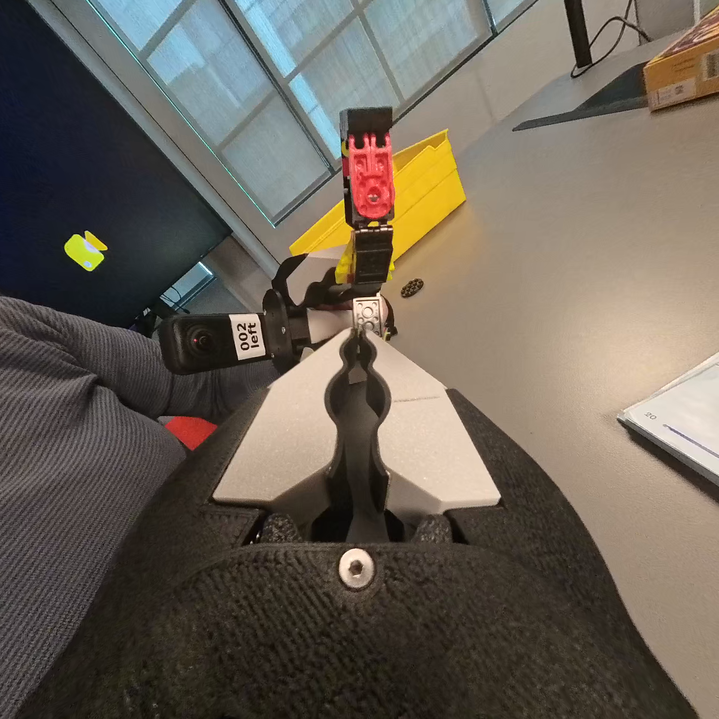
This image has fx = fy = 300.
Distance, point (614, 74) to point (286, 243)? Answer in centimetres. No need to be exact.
268 cm
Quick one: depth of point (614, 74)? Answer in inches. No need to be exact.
18 in
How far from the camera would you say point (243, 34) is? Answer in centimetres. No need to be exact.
216 cm
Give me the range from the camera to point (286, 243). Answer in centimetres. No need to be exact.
283 cm
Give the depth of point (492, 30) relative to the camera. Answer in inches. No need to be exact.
88 in
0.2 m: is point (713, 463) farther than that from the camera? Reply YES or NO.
NO
